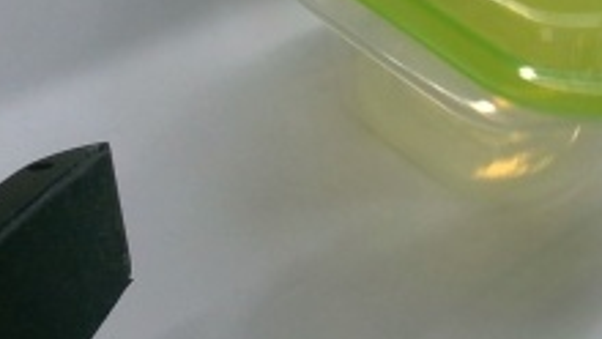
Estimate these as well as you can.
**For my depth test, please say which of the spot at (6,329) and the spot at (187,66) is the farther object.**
The spot at (187,66)

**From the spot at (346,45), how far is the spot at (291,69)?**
About 1.7 cm

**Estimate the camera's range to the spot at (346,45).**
About 16.7 cm

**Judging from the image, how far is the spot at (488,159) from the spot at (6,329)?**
About 11.5 cm

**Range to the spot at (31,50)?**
About 16.8 cm

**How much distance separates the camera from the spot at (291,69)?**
About 16.4 cm

